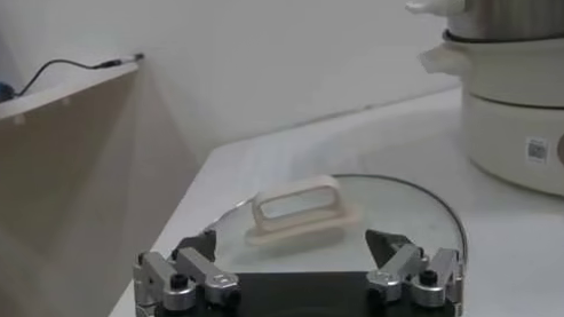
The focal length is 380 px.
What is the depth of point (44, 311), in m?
0.988
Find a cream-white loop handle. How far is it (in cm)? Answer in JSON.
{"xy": [310, 214], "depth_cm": 36.5}
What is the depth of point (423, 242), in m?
0.332
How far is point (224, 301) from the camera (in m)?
0.150
